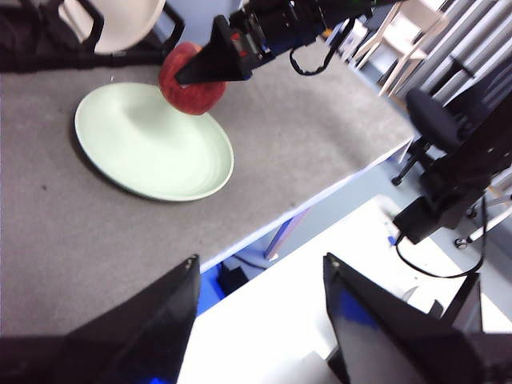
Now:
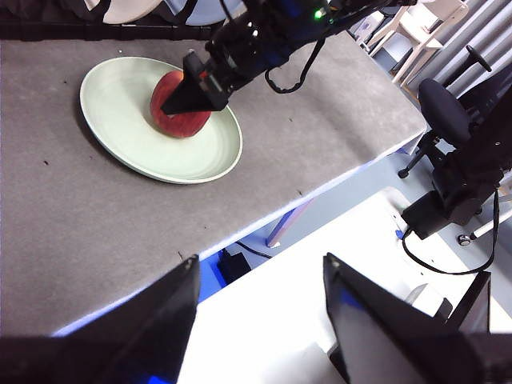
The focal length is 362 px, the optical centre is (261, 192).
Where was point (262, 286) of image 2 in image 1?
[259, 296]
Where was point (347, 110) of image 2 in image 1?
[335, 123]
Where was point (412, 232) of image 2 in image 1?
[404, 237]
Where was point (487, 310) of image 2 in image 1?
[479, 310]
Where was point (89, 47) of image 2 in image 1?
[82, 76]
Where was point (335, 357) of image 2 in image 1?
[334, 362]
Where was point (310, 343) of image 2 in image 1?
[309, 352]
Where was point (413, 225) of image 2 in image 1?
[405, 230]
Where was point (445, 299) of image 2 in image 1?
[435, 301]
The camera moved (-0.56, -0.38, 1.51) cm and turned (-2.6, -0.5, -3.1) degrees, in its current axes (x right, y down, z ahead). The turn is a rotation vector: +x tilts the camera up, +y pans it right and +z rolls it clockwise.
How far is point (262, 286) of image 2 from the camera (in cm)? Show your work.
Same point in image 1: (259, 296)
Lens distortion: small
With the camera's turn undone = (259, 296) rotated by (2.6, 0.5, 3.1) degrees = (257, 278)
Parallax in y = 278 - 286 = -8 px, too small to triangulate
Estimated depth ≈ 40.9 cm
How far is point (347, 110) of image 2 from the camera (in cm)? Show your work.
Same point in image 1: (335, 123)
Lens distortion: small
With the camera's turn undone = (335, 123) rotated by (2.6, 0.5, 3.1) degrees = (343, 110)
Parallax in x = 343 - 347 = -4 px, too small to triangulate
Estimated depth ≈ 76.2 cm
